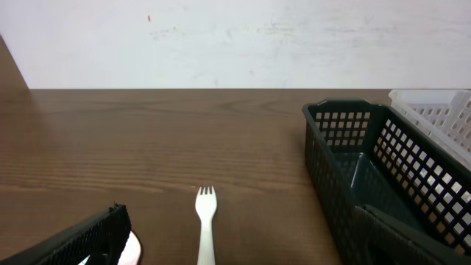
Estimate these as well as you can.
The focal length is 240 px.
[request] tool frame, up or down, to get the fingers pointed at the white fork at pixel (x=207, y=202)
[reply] Down.
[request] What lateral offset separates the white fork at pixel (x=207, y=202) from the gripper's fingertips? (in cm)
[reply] 3.7 centimetres to the left.
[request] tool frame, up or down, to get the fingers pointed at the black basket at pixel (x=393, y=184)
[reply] Down.
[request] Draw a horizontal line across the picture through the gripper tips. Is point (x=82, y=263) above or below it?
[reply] Below.
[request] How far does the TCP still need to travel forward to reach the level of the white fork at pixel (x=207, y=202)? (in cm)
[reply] 15.5 centimetres.
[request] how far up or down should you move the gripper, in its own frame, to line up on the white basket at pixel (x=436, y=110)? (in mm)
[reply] 63 millimetres down.
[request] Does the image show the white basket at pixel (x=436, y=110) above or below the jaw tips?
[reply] Above.
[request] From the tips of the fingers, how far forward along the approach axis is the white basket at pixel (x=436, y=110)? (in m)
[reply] 0.291 metres.
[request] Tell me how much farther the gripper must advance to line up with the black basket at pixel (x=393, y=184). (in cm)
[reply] 18.3 centimetres.
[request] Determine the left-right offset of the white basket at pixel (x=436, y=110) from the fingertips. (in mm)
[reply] 322 millimetres to the right.
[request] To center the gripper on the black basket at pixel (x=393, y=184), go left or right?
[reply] Right.
